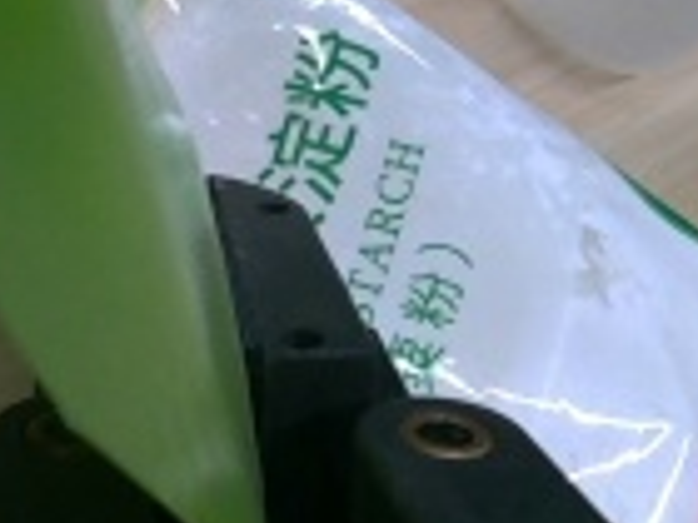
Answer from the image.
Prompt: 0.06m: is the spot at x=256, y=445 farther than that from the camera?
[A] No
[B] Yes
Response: B

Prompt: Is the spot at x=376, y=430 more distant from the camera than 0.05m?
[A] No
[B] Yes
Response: B

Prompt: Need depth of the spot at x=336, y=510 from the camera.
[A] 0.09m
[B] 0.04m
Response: A

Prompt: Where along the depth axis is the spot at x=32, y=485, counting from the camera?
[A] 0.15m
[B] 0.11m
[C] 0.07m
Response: C

